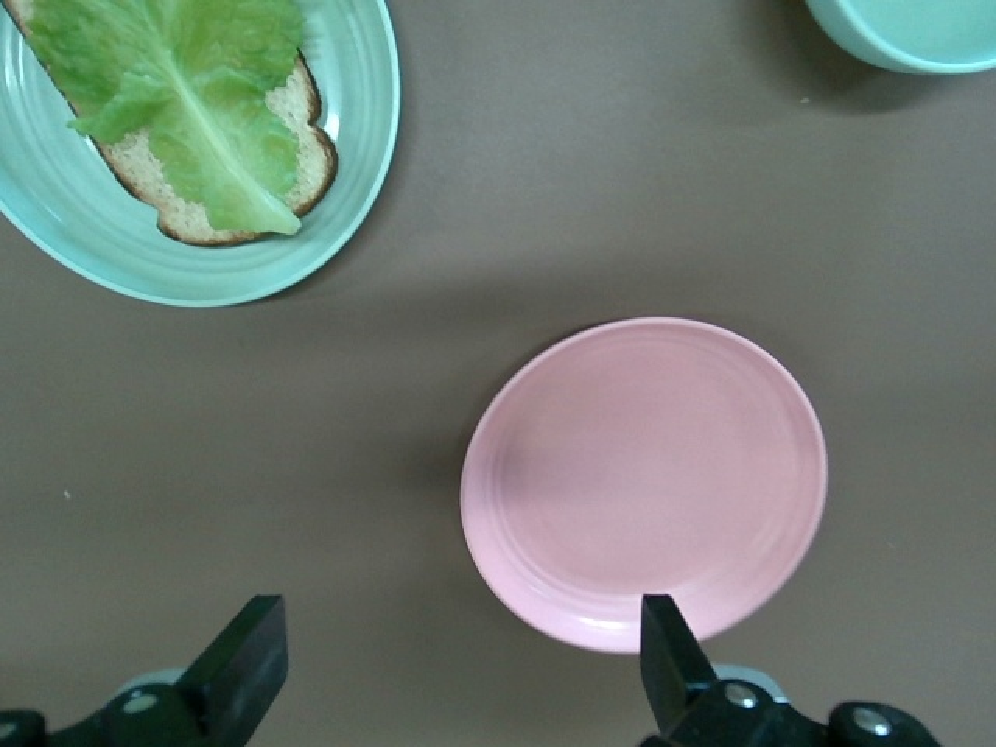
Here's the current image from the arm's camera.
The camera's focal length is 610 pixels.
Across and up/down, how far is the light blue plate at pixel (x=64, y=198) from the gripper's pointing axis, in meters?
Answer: left by 0.198 meters; up by 0.138 meters
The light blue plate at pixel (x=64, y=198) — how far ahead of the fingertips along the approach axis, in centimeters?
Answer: 13.2 centimeters
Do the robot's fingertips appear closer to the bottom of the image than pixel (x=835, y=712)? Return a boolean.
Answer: false
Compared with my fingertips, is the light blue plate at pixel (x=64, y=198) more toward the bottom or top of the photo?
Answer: top
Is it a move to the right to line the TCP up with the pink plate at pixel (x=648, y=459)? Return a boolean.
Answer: true
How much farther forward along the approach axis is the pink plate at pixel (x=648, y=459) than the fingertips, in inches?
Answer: 7.1 inches
